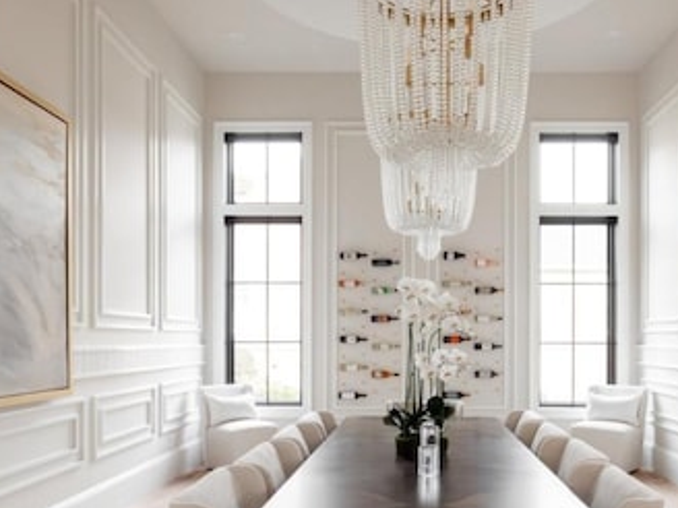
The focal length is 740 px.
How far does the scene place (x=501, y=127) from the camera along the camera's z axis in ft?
8.43

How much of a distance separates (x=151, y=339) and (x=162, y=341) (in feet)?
0.66

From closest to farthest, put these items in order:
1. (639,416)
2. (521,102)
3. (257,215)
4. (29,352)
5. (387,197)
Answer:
1. (521,102)
2. (29,352)
3. (387,197)
4. (639,416)
5. (257,215)

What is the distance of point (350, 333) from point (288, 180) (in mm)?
1537

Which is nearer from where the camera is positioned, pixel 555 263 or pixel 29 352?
pixel 29 352

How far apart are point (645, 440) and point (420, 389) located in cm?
422

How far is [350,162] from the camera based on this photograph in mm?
6830

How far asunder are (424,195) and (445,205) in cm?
28

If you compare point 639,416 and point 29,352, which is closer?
point 29,352

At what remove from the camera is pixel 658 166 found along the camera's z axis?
603 centimetres

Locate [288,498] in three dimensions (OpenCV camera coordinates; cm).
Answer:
(-13, 65, 193)

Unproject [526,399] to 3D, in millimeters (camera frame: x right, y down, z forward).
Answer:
(1698, 1322, 6468)

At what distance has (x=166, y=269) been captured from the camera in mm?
5853

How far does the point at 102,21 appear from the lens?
4801 millimetres

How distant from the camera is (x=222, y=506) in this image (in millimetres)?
1793

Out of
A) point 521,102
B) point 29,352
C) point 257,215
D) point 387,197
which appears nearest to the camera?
point 521,102

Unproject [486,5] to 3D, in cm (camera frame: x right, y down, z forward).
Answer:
(52, -86, 259)

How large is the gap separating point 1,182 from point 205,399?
128 inches

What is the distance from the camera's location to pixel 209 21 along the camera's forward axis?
594 cm

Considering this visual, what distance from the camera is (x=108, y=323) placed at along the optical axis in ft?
15.5

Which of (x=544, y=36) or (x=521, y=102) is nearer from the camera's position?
(x=521, y=102)

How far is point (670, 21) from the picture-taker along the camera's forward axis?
5.56 meters

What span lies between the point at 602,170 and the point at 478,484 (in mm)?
5276
